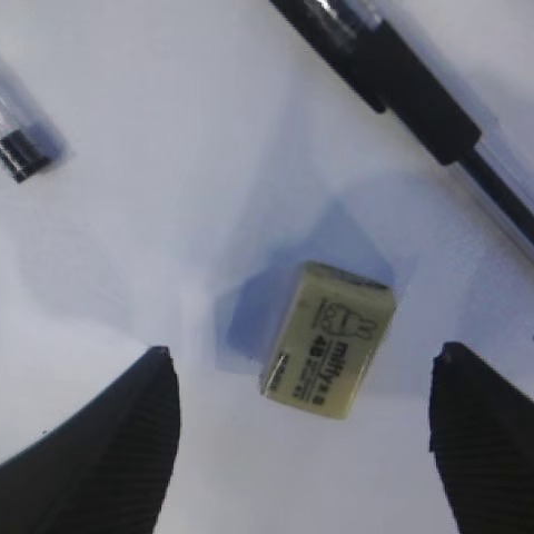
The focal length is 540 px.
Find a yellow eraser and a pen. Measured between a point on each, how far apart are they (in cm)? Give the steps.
Yellow eraser: at (339, 314), depth ≈ 12.0 cm
Pen: at (352, 36), depth ≈ 10.3 cm
Gap in the image plane ≈ 5.5 cm
Depth gap = 12.0 − 10.3 = 1.7 cm
Distance = √(gap in the image plane² + depth gap²) = √(5.5² + 1.7²) = 5.8 cm
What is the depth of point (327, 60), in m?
0.107
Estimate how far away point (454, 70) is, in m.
0.112
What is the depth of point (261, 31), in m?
0.110
